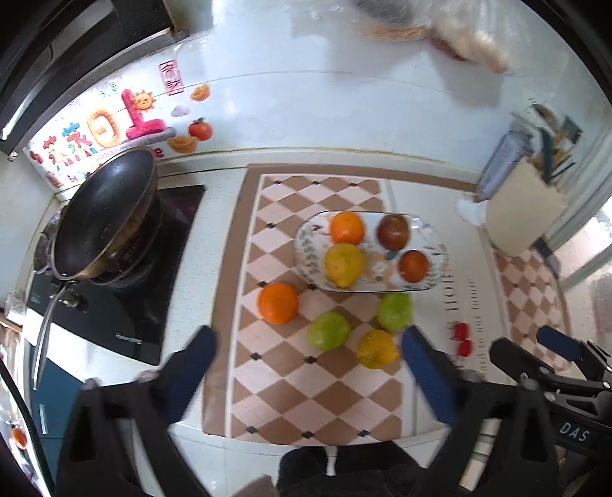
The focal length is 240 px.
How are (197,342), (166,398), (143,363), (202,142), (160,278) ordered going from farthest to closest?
(202,142) → (160,278) → (143,363) → (197,342) → (166,398)

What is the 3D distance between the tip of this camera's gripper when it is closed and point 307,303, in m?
0.246

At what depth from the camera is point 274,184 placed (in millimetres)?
496

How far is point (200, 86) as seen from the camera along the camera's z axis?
0.334 meters

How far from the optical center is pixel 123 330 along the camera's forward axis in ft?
1.095

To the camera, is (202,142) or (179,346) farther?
(202,142)

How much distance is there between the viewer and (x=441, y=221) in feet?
1.491

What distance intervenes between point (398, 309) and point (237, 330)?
0.249 m

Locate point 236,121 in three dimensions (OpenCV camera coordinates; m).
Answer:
(-0.154, -0.296, 0.424)

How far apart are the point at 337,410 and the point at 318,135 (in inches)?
20.62

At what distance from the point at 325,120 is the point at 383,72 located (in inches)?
6.45

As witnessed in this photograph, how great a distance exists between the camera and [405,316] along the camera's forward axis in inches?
12.40

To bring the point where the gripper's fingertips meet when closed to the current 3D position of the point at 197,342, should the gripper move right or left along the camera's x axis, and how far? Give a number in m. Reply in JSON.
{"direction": "left", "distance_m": 0.048}

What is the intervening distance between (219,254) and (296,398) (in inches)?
11.19

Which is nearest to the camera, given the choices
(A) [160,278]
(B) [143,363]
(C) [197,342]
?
(C) [197,342]

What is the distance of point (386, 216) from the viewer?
384 mm

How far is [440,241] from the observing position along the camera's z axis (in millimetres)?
396

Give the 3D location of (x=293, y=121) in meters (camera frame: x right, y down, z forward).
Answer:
(-0.029, -0.290, 0.432)

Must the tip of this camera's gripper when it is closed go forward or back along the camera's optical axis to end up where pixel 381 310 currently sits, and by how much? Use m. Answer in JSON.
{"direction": "forward", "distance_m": 0.201}

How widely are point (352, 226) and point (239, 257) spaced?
0.207 metres

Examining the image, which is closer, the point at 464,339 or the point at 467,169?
the point at 464,339

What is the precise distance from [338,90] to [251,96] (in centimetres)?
16.9

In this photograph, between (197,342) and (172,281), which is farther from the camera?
(172,281)

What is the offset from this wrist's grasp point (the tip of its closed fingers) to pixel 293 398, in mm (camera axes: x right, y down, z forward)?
(-20, 171, 173)

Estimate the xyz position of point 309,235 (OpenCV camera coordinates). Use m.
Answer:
(0.003, -0.043, 0.415)

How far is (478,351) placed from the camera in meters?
0.324

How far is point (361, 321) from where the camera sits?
1.179 feet
